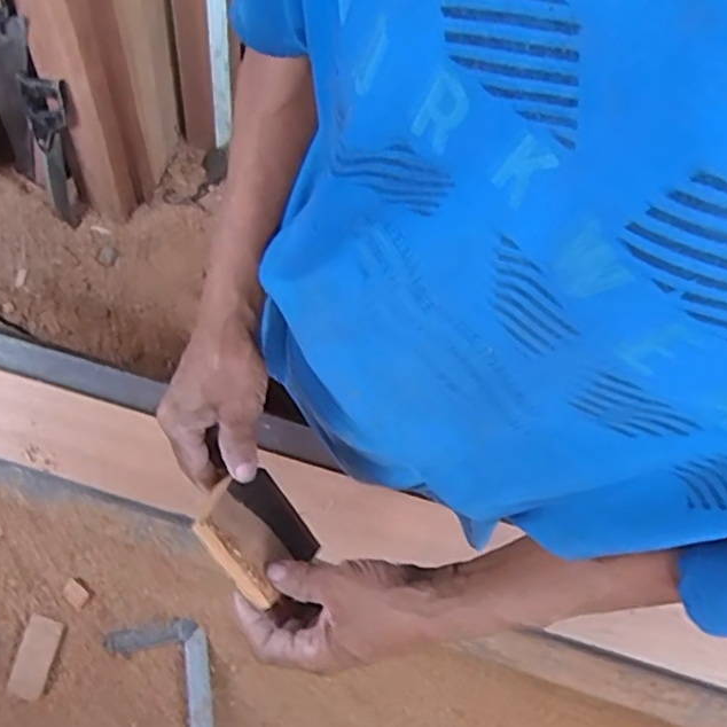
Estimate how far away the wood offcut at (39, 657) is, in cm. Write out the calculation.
Endpoints: (49, 617), (20, 698)
Actual size ≈ 11.7 cm
Size in the image = √((49 − 20)² + (698 − 617)²) = 86 px
Focal length ≈ 690 px
Distance from the camera = focal length × actual size / size in the image = 690 × 11.7 / 86 = 93.9 cm
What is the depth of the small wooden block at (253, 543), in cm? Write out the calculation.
Endpoints: (206, 501), (280, 600)
Actual size ≈ 9.1 cm
Size in the image = √((280 − 206)² + (600 − 501)²) = 124 px
Distance from the camera = focal length × actual size / size in the image = 690 × 9.1 / 124 = 50.6 cm
